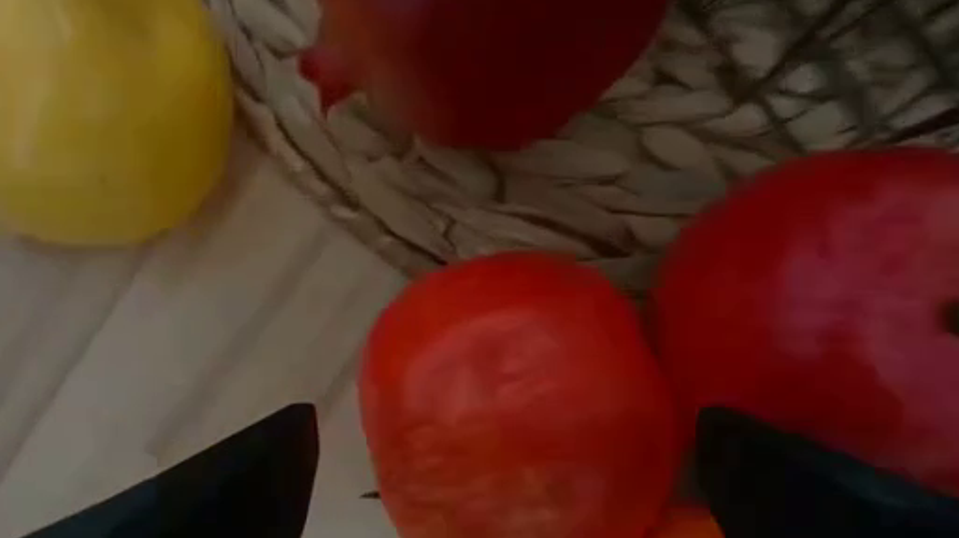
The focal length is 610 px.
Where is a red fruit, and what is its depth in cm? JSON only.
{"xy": [511, 419], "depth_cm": 11.0}
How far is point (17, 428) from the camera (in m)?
0.172
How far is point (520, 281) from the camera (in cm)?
11.9
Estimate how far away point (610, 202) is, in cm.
17.3
